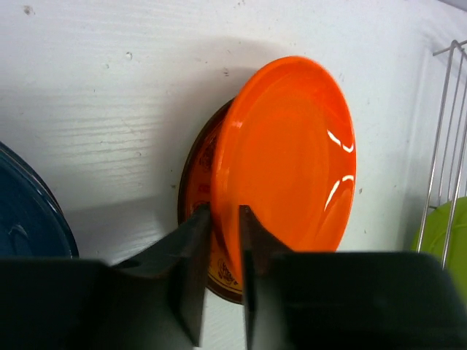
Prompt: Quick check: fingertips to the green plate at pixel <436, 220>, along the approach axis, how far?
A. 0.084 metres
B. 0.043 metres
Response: A.

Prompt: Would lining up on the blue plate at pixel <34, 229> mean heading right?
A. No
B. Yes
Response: A.

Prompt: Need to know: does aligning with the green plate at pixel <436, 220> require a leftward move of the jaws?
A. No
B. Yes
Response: A.

